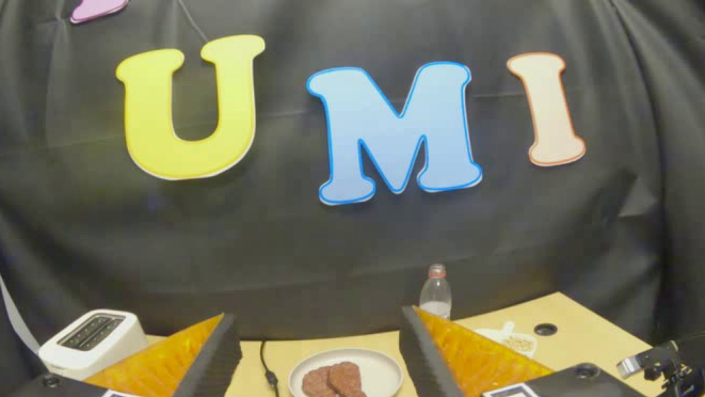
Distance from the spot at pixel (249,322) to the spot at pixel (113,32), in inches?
33.3 inches
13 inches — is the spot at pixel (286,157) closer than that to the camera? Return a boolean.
False
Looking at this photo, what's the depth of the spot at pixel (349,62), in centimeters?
63.8 centimeters
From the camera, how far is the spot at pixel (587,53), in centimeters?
70.7 centimeters
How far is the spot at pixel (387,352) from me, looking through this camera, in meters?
0.657 meters
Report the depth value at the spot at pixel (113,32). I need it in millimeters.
555 millimeters
